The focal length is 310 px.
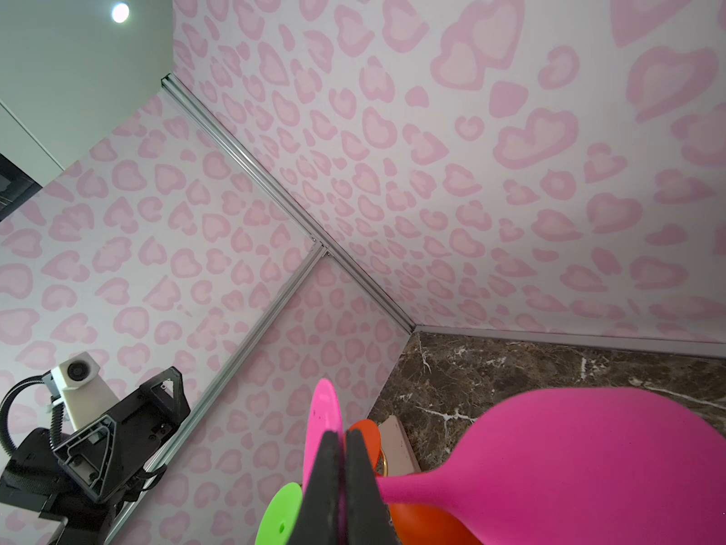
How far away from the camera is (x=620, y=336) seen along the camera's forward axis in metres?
0.565

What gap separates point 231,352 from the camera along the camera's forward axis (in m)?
0.768

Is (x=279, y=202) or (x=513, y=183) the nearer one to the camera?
(x=513, y=183)

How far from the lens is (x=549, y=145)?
0.405 m

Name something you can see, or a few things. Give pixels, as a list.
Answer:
- pink bowl [589,467]

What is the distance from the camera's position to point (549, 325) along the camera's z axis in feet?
2.151

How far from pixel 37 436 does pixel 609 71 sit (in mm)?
723

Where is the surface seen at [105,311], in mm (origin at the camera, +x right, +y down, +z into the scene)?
(-589, 83, 645)

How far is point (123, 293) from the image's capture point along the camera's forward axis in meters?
0.665

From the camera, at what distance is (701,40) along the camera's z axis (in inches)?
11.09

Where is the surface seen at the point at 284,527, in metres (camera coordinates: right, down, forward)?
(-0.081, 0.242, 0.301)

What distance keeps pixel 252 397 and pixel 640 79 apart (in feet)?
2.888

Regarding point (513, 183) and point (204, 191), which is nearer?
point (513, 183)

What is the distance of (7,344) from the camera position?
0.560 m

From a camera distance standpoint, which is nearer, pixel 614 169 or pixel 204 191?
pixel 614 169

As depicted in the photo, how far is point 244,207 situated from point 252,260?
13.7 cm

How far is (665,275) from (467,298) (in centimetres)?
34.8

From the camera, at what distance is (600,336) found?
58.1cm
